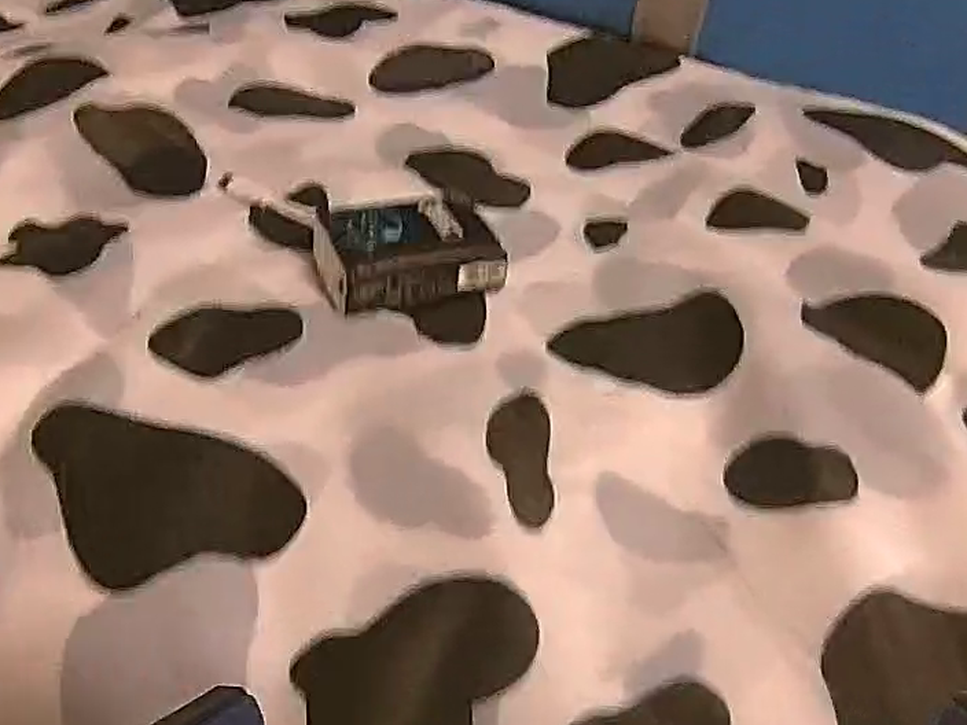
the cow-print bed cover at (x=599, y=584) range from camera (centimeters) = 33
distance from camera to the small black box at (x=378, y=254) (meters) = 0.41
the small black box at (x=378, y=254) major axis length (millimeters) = 78
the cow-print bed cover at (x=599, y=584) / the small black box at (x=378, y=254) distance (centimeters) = 17
